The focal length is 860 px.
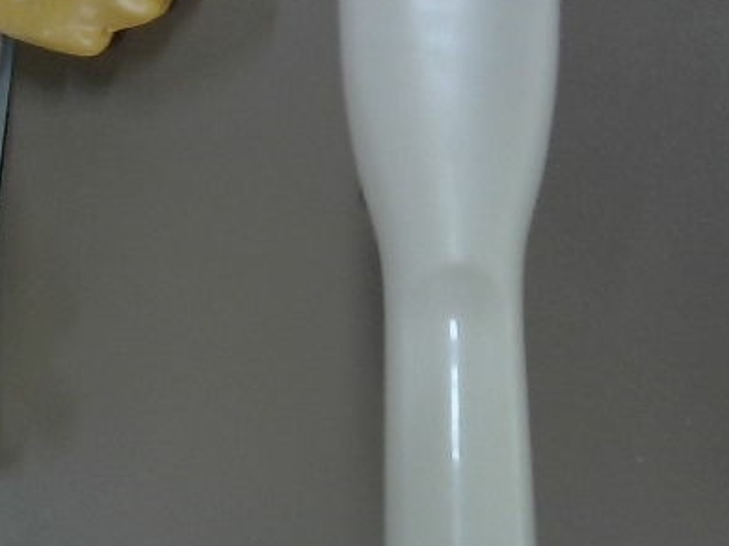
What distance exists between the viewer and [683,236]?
9.75 inches

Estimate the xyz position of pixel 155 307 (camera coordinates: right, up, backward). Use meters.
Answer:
(-0.077, -0.013, -0.318)

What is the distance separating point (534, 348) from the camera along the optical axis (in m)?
0.263

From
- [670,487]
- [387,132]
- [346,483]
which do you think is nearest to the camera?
[387,132]

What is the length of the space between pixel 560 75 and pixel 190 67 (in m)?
0.133

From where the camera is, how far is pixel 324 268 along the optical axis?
0.292 meters

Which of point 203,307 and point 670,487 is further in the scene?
point 203,307

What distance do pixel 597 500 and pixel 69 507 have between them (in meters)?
0.202

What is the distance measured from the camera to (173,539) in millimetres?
313

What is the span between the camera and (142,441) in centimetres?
31.9

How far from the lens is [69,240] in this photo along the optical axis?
334mm

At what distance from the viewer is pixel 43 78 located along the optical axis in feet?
1.119

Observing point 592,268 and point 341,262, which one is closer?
point 592,268

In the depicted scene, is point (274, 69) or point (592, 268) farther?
point (274, 69)

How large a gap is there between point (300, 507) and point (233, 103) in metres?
0.143

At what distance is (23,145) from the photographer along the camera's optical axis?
34.4 centimetres

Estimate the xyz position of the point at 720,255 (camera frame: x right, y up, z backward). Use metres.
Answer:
(0.101, 0.005, -0.244)

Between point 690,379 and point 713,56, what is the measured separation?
0.093 metres

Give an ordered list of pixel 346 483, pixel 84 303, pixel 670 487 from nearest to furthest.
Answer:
pixel 670 487
pixel 346 483
pixel 84 303

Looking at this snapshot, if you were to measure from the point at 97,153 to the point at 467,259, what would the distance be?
0.749 feet

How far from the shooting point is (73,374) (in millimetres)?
333

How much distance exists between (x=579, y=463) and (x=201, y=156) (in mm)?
168

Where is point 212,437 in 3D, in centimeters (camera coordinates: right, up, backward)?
(-5.4, -5.9, -30.7)
